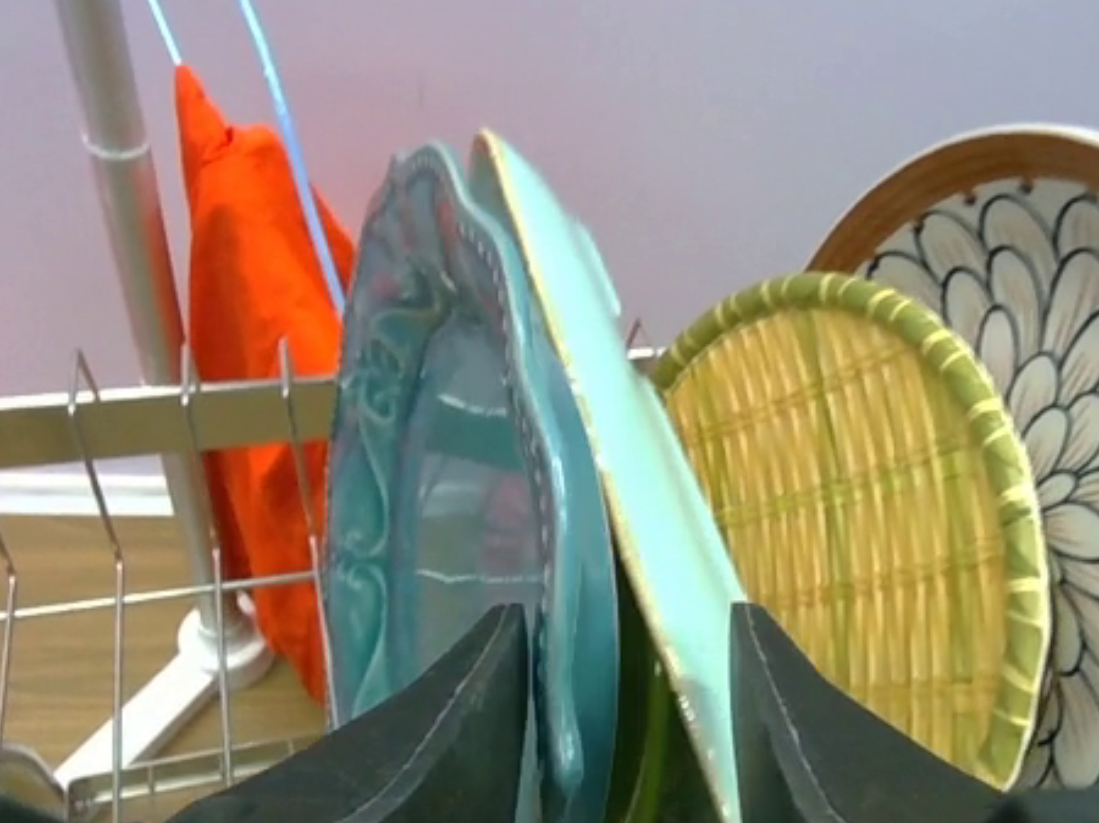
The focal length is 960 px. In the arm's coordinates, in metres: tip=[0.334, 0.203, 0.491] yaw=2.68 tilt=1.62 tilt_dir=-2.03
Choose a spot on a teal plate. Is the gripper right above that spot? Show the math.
Teal plate: pixel (467, 506)
Where the gripper would land: (624, 638)
Gap right in the image ≈ -0.034 m
Gap up in the image ≈ 0.085 m
Image right, in the arm's axes = (cos(yaw), sin(yaw)) = (cos(2.68), sin(2.68)) = (-0.895, 0.445)
Image up, in the arm's axes = (-sin(yaw), cos(yaw)) = (-0.445, -0.895)
Move = gap right × image right + gap up × image up = -0.034 × (-0.895, 0.445) + 0.085 × (-0.445, -0.895) = (-0.007, -0.091) m
New position = tip + move = (0.334, 0.203) + (-0.007, -0.091) = (0.327, 0.112) m
Length of the move = √((-0.007)² + (-0.091)²) = 0.091 m
Lined up (within 0.02 m)? 0.091 ≥ 0.02, so no
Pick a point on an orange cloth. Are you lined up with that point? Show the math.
Orange cloth: pixel (255, 282)
Where the gripper would land: (624, 638)
Gap right in the image ≈ -0.144 m
Gap up in the image ≈ 0.256 m
Image right, in the arm's axes = (cos(yaw), sin(yaw)) = (cos(2.68), sin(2.68)) = (-0.895, 0.445)
Image up, in the arm's axes = (-sin(yaw), cos(yaw)) = (-0.445, -0.895)
Move = gap right × image right + gap up × image up = -0.144 × (-0.895, 0.445) + 0.256 × (-0.445, -0.895) = (0.015, -0.293) m
New position = tip + move = (0.334, 0.203) + (0.015, -0.293) = (0.349, -0.090) m
Length of the move = √(0.015² + (-0.293)²) = 0.293 m
Lined up (within 0.02 m)? 0.293 ≥ 0.02, so no
